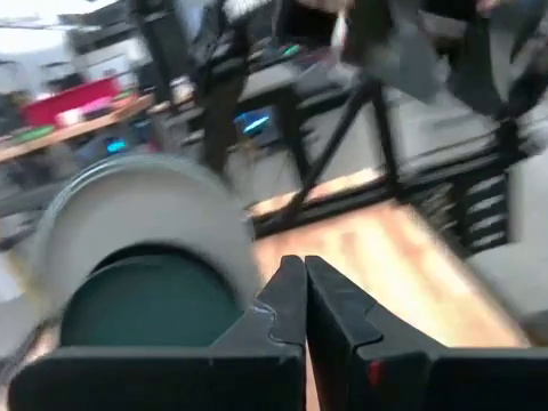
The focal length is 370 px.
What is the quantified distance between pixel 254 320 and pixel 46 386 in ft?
0.12

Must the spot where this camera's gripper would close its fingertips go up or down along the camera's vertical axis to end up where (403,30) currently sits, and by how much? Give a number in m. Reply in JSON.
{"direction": "up", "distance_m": 0.113}

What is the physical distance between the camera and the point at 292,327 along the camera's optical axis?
65mm

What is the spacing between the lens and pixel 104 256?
0.43 meters

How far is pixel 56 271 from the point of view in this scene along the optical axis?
0.43m

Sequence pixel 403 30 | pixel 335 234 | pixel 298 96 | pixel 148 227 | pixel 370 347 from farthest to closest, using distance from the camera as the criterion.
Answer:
pixel 298 96
pixel 335 234
pixel 148 227
pixel 403 30
pixel 370 347

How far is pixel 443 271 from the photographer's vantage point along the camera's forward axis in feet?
1.69

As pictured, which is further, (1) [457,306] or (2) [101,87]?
(2) [101,87]

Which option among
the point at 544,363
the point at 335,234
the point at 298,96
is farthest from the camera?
the point at 298,96

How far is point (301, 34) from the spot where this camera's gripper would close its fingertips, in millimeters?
176

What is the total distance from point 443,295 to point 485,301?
0.05 metres

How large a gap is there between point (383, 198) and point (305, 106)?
542 mm

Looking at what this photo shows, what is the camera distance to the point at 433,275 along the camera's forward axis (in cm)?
51.1

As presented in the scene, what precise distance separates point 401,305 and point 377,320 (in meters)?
0.46

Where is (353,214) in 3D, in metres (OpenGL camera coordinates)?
(0.157, -0.017, -0.735)

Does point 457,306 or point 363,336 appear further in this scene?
point 457,306

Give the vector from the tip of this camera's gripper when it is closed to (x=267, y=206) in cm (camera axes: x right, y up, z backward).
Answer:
(-2.5, 1.9, -76.7)

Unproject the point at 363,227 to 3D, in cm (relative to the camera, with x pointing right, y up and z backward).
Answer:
(16.4, -4.1, -67.7)

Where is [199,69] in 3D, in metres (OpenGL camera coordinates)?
(-0.098, 0.179, -0.485)

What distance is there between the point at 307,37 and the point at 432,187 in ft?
1.87

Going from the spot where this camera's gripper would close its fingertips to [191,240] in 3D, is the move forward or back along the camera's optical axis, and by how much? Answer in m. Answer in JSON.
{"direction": "forward", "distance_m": 0.329}

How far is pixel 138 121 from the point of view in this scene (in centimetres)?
236.4

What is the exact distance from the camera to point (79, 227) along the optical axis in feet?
1.41

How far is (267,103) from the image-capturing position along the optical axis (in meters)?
1.17

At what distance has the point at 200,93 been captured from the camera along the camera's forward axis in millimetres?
511

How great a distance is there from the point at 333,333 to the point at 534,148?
79.6cm

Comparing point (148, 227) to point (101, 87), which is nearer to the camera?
point (148, 227)
